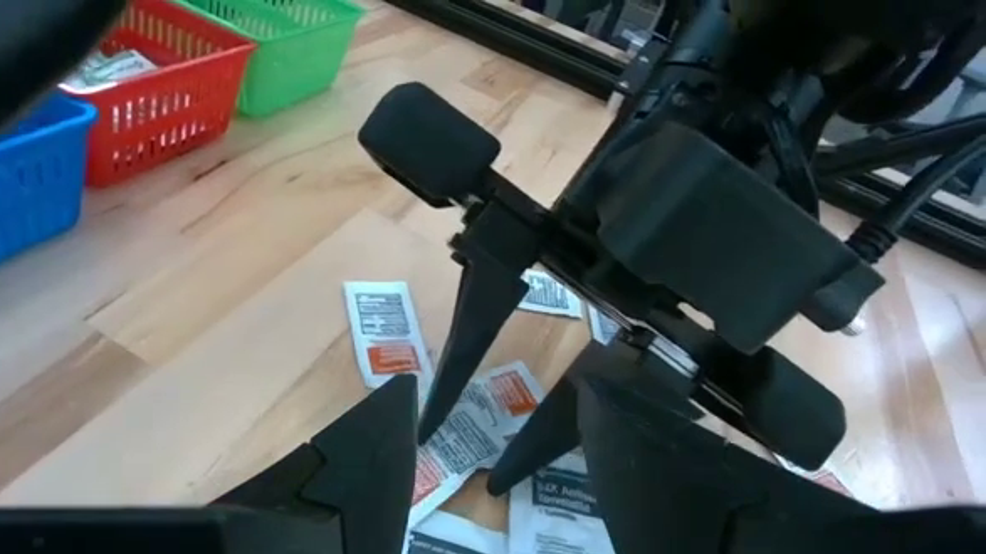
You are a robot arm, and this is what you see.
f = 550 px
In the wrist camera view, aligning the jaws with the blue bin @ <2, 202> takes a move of 17.8 centimeters to the left and 2.4 centimeters up.
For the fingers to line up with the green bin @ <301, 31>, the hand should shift 10.1 centimeters to the left.
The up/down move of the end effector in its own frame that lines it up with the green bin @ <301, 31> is 10.1 centimeters up.
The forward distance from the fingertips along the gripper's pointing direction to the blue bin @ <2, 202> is 10.5 centimeters.
